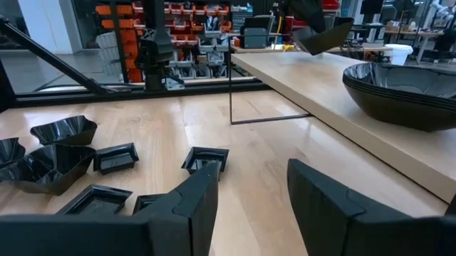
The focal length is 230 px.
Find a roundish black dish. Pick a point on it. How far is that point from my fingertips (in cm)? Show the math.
Where the fingertips would meet: pixel (251, 169), depth ≈ 10.9 cm
Roundish black dish: pixel (72, 131), depth ≈ 44.5 cm
Ahead = object depth - fingertip depth = 44.5 - 10.9 = 33.6 cm
Right of the fingertips ≈ -31.0 cm
Down from the fingertips ≈ -1.6 cm
Straight-line distance = sqrt(ahead^2 + right^2 + down^2) = sqrt(33.6^2 + (-31.0)^2 + (-1.6)^2) = 45.7 cm
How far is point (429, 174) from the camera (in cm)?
12.4
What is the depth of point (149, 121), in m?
0.547
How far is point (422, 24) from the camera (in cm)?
397.0
